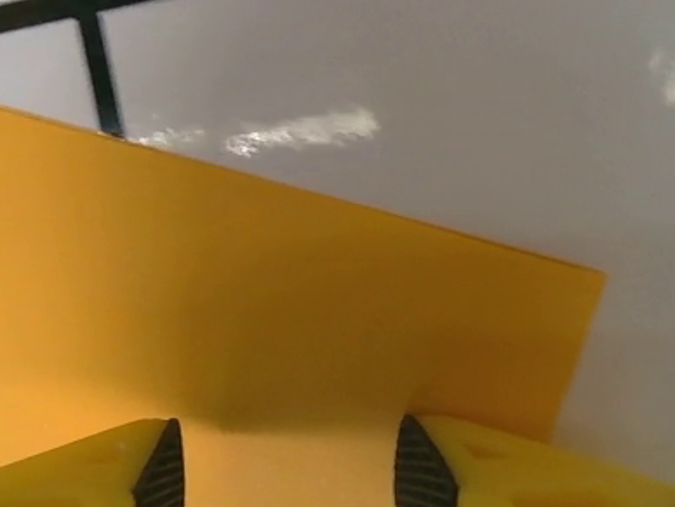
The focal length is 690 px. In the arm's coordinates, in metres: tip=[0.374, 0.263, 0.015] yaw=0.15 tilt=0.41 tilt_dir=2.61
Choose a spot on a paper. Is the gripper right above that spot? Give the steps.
Paper: pixel (246, 297)
Where the gripper would land: (301, 436)
Error right in the picture ≈ -0.007 m
Error up in the picture ≈ 0.020 m
Picture right, in the arm's axes = (cos(yaw), sin(yaw)) = (cos(0.15), sin(0.15)) = (0.989, 0.149)
Picture up, in the arm's axes = (-sin(yaw), cos(yaw)) = (-0.149, 0.989)
Move = error right × picture right + error up × picture up = -0.007 × (0.989, 0.149) + 0.020 × (-0.149, 0.989) = (-0.010, 0.019) m
Goal = tip + move = (0.374, 0.263) + (-0.010, 0.019) = (0.364, 0.282) m
Distance to move = √((-0.010)² + 0.019²) = 0.021 m
Lined up (within 0.02 m)? 0.021 ≥ 0.02, so no
